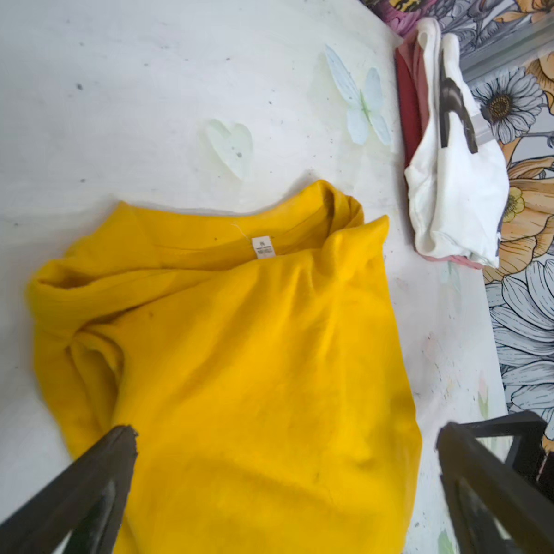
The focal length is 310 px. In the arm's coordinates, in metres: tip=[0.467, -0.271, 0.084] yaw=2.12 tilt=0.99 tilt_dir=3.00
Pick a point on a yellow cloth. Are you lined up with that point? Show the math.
Yellow cloth: pixel (214, 347)
Spot straight below the gripper: (201, 420)
Error right in the picture ≈ 0.004 m
Error up in the picture ≈ 0.028 m
Picture right, in the arm's axes = (cos(yaw), sin(yaw)) = (cos(2.12), sin(2.12)) = (-0.522, 0.853)
Picture up, in the arm's axes = (-sin(yaw), cos(yaw)) = (-0.853, -0.522)
Move = error right · picture right + error up · picture up = 0.004 · (-0.522, 0.853) + 0.028 · (-0.853, -0.522) = (-0.026, -0.011) m
Goal = tip + move = (0.467, -0.271) + (-0.026, -0.011) = (0.441, -0.282) m
Length of the move = √((-0.026)² + (-0.011)²) = 0.028 m
Lined up (within 0.02 m)? 0.028 ≥ 0.02, so no
